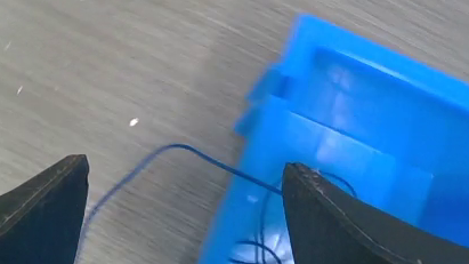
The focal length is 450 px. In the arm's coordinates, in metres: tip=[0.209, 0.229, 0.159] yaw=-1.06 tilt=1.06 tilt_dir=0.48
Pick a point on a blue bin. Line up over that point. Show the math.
Blue bin: pixel (452, 158)
Going straight down, the gripper lands at: (173, 186)
Error right in the image ≈ 0.159 m
Error up in the image ≈ 0.016 m
Image right, in the arm's axes = (cos(yaw), sin(yaw)) = (cos(-1.06), sin(-1.06)) = (0.489, -0.872)
Image up, in the arm's axes = (-sin(yaw), cos(yaw)) = (0.872, 0.489)
Move = error right × image right + error up × image up = 0.159 × (0.489, -0.872) + 0.016 × (0.872, 0.489) = (0.092, -0.131) m
Goal = tip + move = (0.209, 0.229) + (0.092, -0.131) = (0.301, 0.098) m
Distance to move = √(0.092² + (-0.131)²) = 0.160 m
Already lined up (within 0.02 m)? 0.160 ≥ 0.02, so no
